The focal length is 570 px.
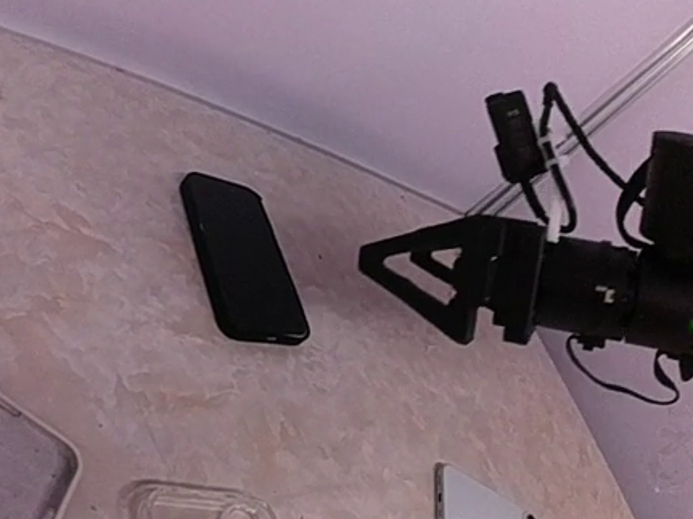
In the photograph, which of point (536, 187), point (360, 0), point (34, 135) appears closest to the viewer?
point (536, 187)

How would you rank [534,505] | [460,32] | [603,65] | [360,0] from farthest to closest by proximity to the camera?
[603,65]
[460,32]
[360,0]
[534,505]

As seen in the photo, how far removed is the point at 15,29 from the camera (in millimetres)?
435

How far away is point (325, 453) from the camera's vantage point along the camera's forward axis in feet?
1.156

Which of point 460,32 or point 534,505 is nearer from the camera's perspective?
point 534,505

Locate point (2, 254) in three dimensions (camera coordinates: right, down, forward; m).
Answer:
(-0.191, -0.006, 0.277)

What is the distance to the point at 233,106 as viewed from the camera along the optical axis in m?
0.611

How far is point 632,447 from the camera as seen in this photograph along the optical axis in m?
0.724

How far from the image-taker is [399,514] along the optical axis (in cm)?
35.9

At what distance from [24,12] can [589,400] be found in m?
0.870

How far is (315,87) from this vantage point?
634 mm

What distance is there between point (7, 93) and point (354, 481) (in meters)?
0.369

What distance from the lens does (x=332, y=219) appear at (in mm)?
571

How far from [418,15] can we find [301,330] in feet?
1.306

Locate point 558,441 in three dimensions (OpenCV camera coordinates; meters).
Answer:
(0.249, 0.211, 0.611)

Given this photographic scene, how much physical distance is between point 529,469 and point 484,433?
73 millimetres

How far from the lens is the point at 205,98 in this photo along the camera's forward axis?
1.930 ft

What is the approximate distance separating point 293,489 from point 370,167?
540 mm

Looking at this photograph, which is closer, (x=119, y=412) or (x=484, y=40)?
(x=119, y=412)

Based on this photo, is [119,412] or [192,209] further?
[192,209]

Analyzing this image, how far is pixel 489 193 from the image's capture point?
937 millimetres

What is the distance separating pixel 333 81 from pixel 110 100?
27.8cm

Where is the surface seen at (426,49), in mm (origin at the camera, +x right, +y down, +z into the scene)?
(94, -253, 645)
